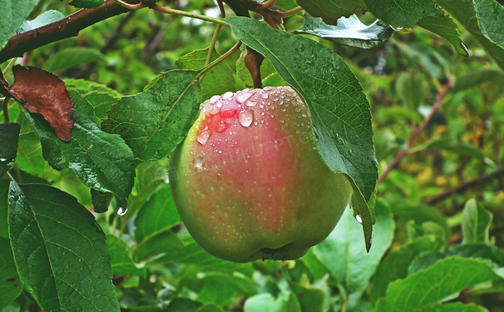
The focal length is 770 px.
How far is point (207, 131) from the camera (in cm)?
33.1
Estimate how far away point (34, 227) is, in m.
0.32
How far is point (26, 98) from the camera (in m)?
0.31
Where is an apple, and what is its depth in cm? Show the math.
Position in the image: (255, 178)
Endpoints: (212, 97), (296, 257)
Span in pixels = √((296 − 212)² + (257 − 97)²) = 181 px
True span ≈ 7.7 cm
Depth = focal length × true span ÷ span in pixels = 770 × 7.7 ÷ 181 = 32.8 cm
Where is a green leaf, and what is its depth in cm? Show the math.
Position in the image: (324, 103)
Endpoints: (244, 17), (370, 246)
Span in pixels = √((370 − 244)² + (246 − 17)²) = 261 px
True span ≈ 10.3 cm
Depth = focal length × true span ÷ span in pixels = 770 × 10.3 ÷ 261 = 30.4 cm
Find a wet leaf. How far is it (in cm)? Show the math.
Position in the image: (347, 31)
Endpoints: (296, 31), (391, 35)
Span in pixels = √((391 − 296)² + (35 − 31)²) = 95 px
True span ≈ 4.4 cm
Depth = focal length × true span ÷ span in pixels = 770 × 4.4 ÷ 95 = 35.7 cm
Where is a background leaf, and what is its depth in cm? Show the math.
Position in the image: (353, 251)
Endpoints: (336, 280), (386, 205)
Span in pixels = √((386 − 336)² + (280 − 205)²) = 90 px
True span ≈ 5.7 cm
Depth = focal length × true span ÷ span in pixels = 770 × 5.7 ÷ 90 = 48.8 cm
